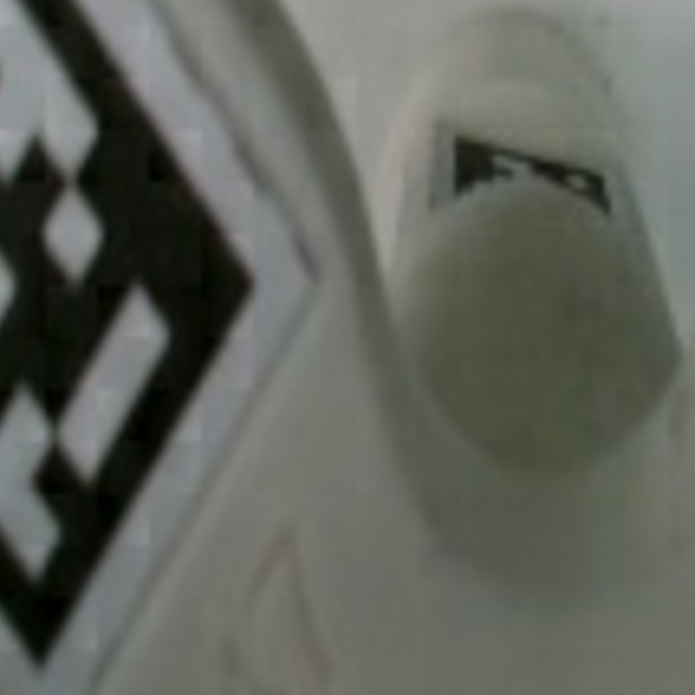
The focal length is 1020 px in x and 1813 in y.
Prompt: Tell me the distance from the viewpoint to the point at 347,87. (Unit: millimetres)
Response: 165 millimetres.

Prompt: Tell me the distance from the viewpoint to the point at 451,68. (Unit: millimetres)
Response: 158 millimetres.

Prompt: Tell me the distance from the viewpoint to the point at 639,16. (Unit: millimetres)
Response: 157 millimetres.

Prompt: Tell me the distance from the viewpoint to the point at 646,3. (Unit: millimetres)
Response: 156 millimetres.

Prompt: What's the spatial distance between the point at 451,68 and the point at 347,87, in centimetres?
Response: The distance is about 1.7 centimetres.

